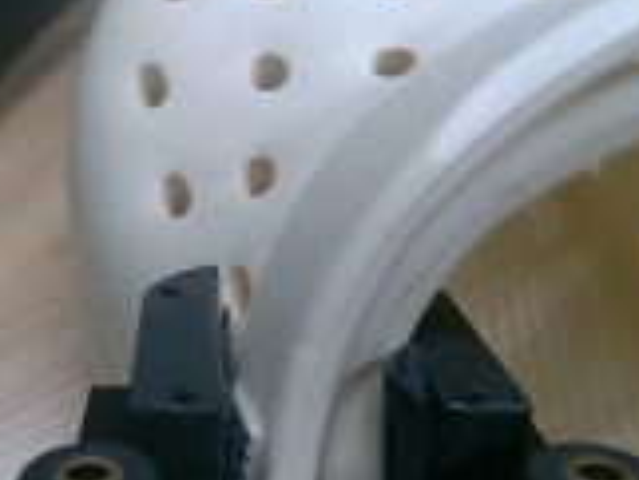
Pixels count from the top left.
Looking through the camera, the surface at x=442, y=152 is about 8.5 cm away.
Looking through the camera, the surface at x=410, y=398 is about 8.3 cm away.
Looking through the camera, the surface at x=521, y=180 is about 9.1 cm away.
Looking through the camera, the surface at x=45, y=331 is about 18.6 cm away.
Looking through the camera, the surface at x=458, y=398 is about 8.0 cm away.
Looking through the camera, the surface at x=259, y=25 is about 14.7 cm away.
